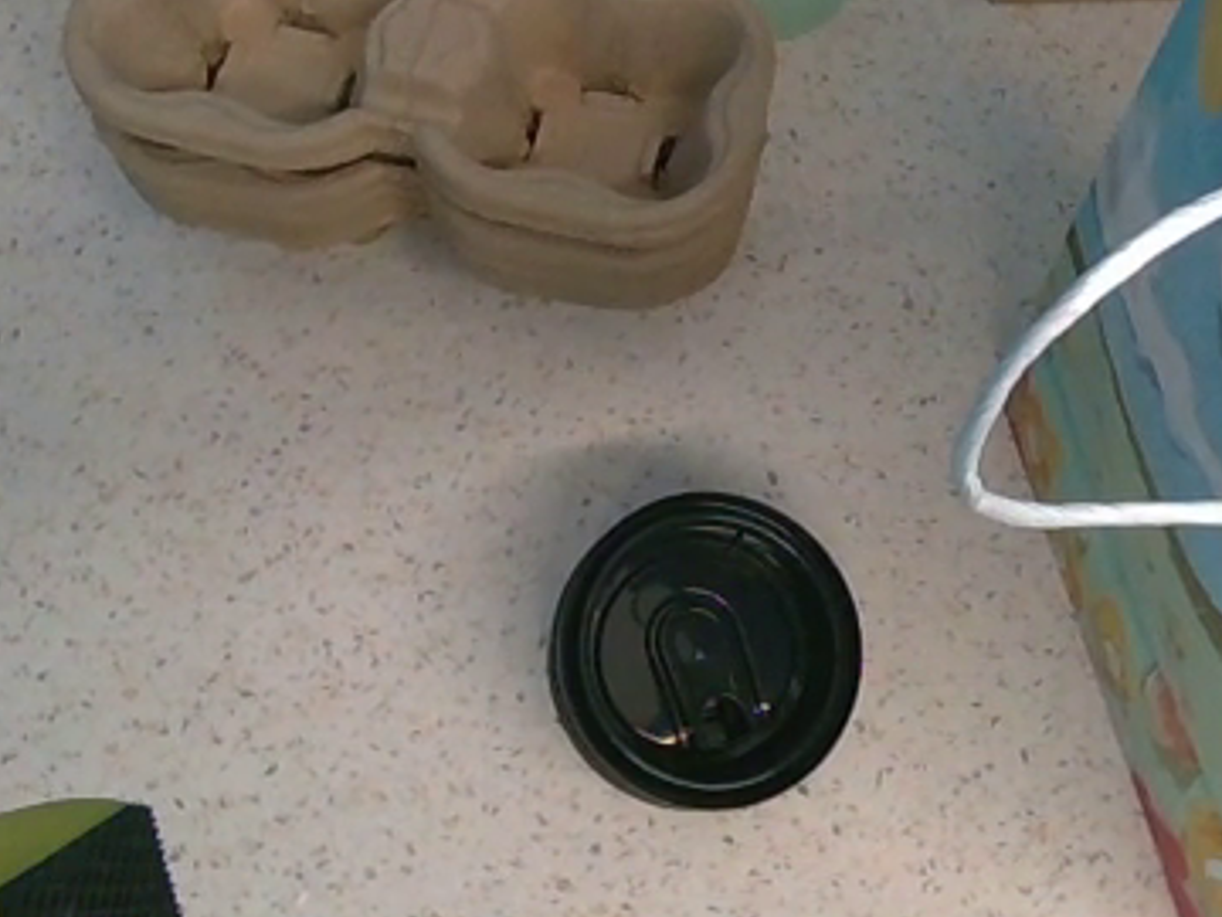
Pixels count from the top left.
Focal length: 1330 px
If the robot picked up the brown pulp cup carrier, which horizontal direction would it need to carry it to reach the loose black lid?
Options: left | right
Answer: right
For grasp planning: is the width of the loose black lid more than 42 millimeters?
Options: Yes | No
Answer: Yes
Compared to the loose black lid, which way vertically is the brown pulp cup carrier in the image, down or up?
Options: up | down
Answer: up
